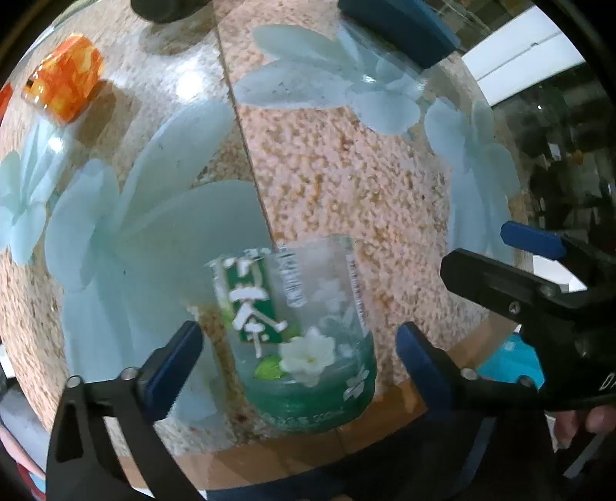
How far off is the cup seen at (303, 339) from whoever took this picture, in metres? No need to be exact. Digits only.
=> 0.07
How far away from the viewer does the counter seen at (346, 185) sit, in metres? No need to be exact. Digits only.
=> 0.14
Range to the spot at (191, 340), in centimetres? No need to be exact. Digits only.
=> 10
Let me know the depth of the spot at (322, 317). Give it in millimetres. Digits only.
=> 75
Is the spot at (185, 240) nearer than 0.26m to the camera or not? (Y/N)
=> Y
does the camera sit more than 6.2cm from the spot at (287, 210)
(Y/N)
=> Y
